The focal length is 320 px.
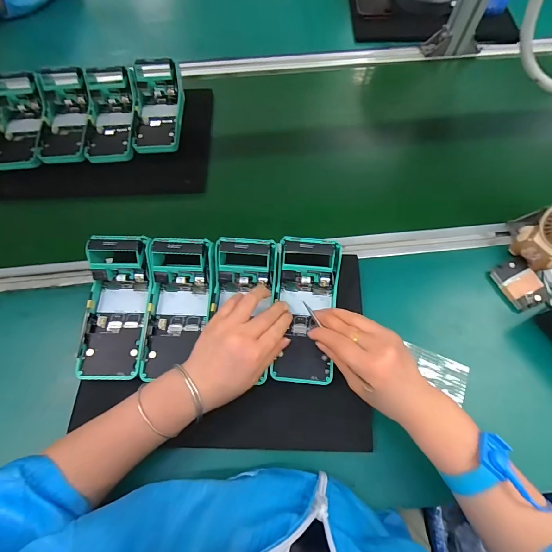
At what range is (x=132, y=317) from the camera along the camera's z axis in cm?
41.6

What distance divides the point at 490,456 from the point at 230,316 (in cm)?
27.4

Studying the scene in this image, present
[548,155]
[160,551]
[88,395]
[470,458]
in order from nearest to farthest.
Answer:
[160,551] → [470,458] → [88,395] → [548,155]

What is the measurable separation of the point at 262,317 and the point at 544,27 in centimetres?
109.8

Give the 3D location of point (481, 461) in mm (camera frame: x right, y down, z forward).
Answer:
(182, 164, 286)

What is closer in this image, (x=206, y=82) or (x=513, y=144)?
(x=513, y=144)

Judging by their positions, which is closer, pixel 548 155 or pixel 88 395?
pixel 88 395

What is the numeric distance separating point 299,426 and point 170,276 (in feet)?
0.80

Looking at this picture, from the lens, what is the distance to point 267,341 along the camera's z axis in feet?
1.14

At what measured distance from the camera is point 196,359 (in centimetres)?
34.7

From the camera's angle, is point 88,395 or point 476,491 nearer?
point 476,491

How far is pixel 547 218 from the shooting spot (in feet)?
1.34

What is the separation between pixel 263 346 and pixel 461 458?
20.7 cm

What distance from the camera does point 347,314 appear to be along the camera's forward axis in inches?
13.99

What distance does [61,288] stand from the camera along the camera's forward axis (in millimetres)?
473

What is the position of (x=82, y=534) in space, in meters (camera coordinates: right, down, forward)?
(-0.122, 0.162, 0.202)

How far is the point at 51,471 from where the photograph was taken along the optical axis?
28.5 centimetres

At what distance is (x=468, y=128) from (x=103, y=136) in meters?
0.65

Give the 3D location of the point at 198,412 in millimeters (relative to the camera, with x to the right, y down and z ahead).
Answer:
(-80, 140, 330)

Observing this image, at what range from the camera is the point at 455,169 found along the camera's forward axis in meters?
0.60

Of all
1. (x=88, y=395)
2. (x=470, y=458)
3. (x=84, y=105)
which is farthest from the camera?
(x=84, y=105)

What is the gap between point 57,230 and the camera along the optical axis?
30.32 inches

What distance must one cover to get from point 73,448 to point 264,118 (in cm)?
59.2
